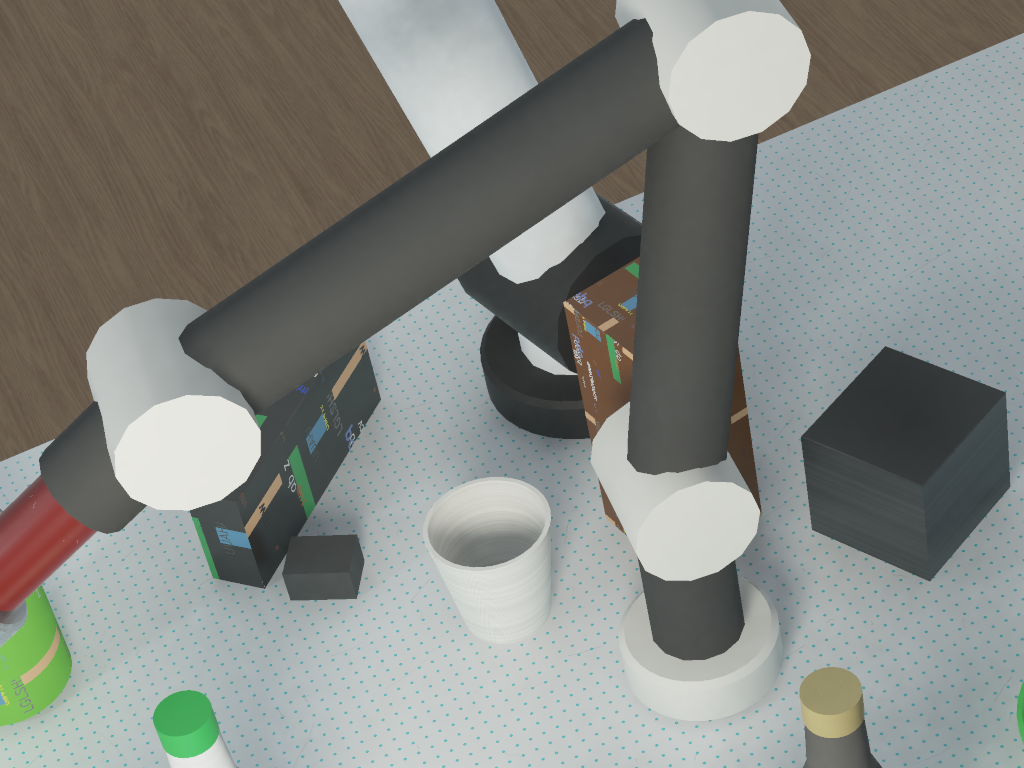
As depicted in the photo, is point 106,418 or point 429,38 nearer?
point 106,418

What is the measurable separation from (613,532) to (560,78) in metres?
0.47

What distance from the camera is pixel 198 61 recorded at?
3690 mm

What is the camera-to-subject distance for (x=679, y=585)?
4.879 feet

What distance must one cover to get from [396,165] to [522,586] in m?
1.91

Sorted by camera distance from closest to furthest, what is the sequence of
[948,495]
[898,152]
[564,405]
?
[948,495] < [564,405] < [898,152]

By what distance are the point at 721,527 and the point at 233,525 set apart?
13.93 inches

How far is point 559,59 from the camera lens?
355.1 centimetres

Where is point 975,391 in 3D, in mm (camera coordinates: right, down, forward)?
(283, 5, 1588)

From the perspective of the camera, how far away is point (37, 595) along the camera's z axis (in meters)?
1.59

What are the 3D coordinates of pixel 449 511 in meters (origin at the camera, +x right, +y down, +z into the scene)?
(-0.039, 0.079, 1.607)

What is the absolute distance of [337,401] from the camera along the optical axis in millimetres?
1734

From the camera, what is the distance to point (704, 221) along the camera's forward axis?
1.32 metres

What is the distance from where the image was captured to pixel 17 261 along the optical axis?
3415 mm

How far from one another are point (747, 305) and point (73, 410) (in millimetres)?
1540

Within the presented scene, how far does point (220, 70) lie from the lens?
366.5 centimetres

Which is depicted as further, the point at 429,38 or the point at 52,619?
the point at 52,619
